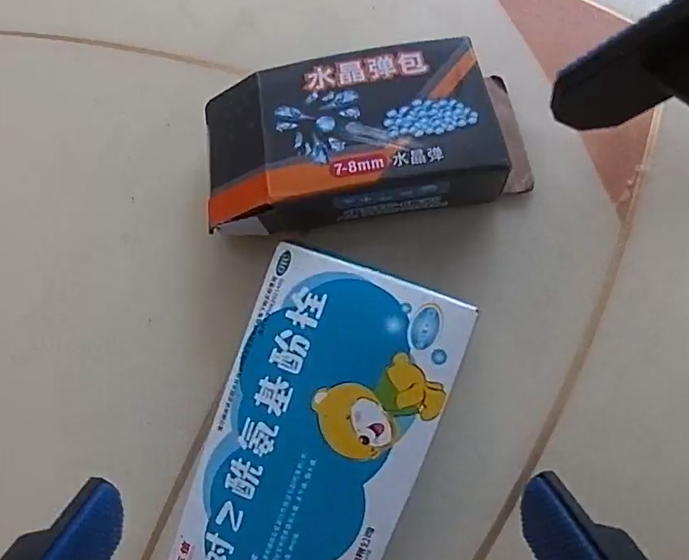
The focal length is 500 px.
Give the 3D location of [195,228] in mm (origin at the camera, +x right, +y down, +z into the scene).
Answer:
(-53, -19, 174)

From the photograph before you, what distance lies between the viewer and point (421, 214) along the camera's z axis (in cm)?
16.3

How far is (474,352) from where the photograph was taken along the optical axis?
0.152 m

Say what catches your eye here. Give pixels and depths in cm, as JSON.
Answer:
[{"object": "cream table", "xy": [43, 227], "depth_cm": 18.5}]

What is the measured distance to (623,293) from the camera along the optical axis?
14.9 cm

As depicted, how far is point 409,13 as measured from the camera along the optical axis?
0.601 feet

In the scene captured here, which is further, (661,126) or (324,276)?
(661,126)

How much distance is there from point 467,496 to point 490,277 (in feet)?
0.230

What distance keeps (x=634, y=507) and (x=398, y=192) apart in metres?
0.129

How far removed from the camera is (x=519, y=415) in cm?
14.6

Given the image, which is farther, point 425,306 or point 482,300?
point 482,300

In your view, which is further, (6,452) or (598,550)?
(6,452)

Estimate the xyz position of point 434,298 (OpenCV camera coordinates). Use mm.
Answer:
(24, 5, 134)

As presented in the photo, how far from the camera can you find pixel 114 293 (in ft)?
0.567

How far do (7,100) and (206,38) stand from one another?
118mm

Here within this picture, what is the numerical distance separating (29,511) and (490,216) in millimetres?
212

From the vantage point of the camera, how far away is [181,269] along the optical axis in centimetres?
17.1

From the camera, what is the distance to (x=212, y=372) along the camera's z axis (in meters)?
0.161
